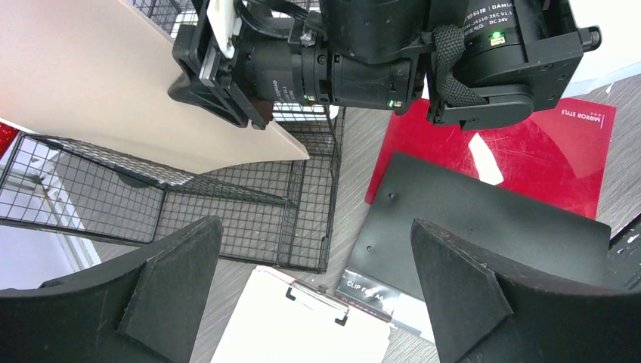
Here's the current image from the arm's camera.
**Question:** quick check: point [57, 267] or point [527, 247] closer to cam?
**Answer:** Point [527, 247]

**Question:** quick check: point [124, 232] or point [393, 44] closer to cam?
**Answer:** Point [393, 44]

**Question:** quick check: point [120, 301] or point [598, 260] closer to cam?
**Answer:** Point [120, 301]

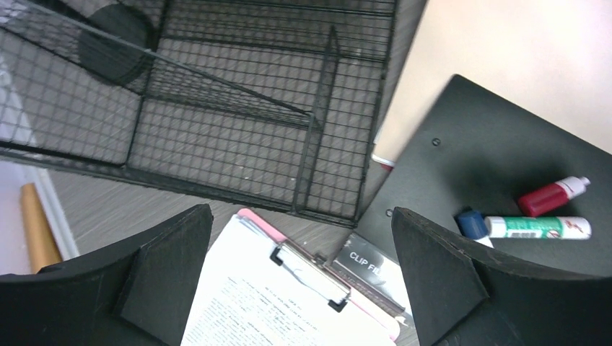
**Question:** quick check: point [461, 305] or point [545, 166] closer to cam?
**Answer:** Point [461, 305]

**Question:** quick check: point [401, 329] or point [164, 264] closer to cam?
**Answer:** Point [164, 264]

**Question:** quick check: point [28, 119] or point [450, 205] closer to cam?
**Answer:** Point [450, 205]

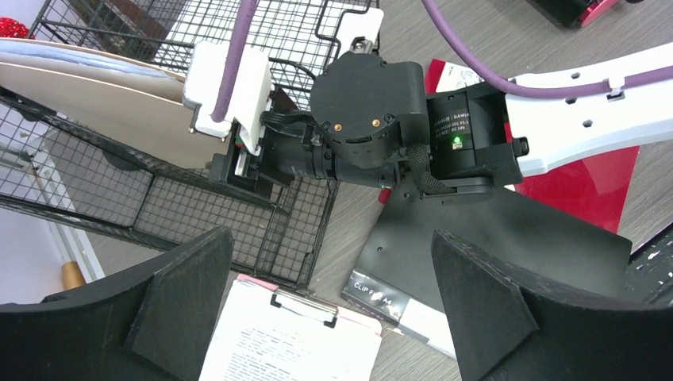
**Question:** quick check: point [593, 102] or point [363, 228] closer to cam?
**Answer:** Point [593, 102]

